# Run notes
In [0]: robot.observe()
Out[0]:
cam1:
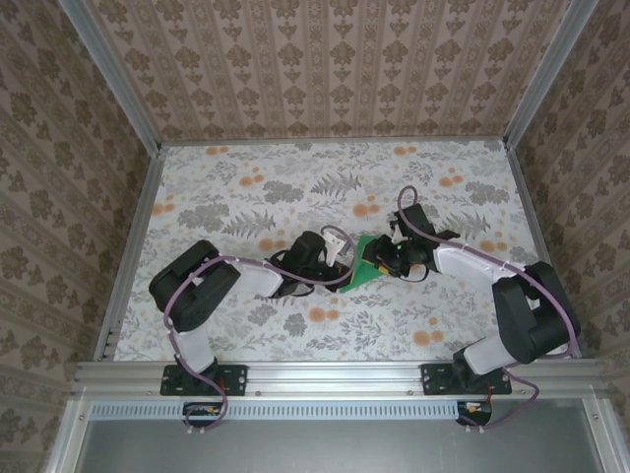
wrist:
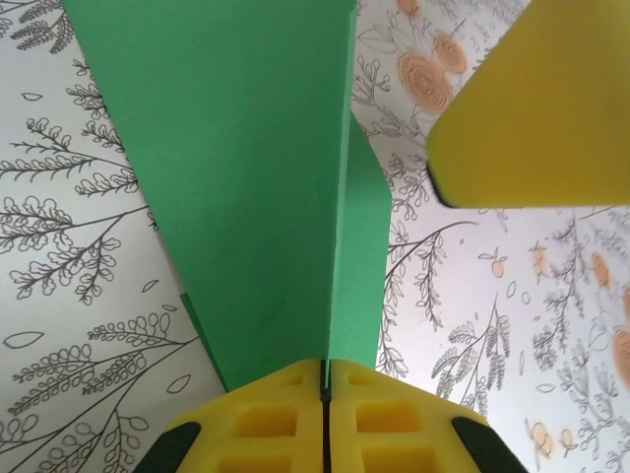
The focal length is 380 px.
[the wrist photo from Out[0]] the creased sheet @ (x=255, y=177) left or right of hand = Left
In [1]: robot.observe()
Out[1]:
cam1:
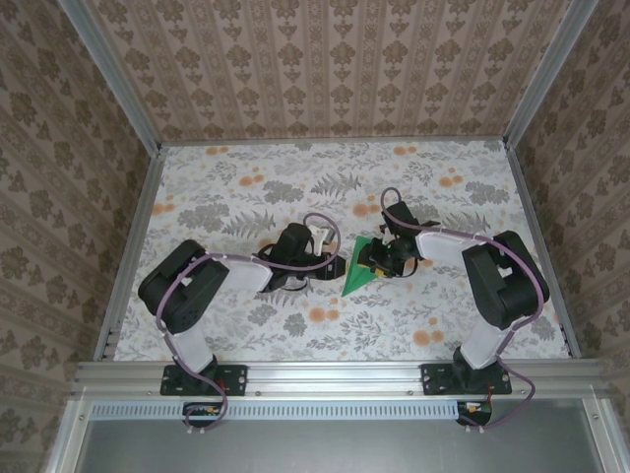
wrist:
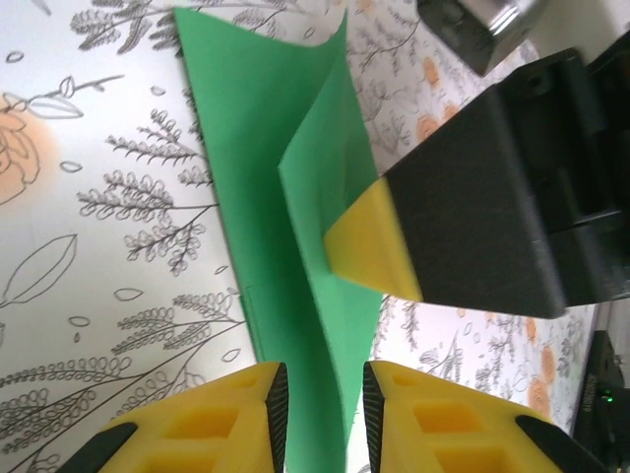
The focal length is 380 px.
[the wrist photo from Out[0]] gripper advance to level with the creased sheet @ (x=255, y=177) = 0.05 metres
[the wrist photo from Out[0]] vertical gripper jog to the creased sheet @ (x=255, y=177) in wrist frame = Up: 0.04 metres
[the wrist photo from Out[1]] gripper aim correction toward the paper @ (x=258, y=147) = Left: 0.02 metres; up: 0.04 metres
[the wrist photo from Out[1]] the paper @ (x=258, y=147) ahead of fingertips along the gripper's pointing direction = 0.07 metres
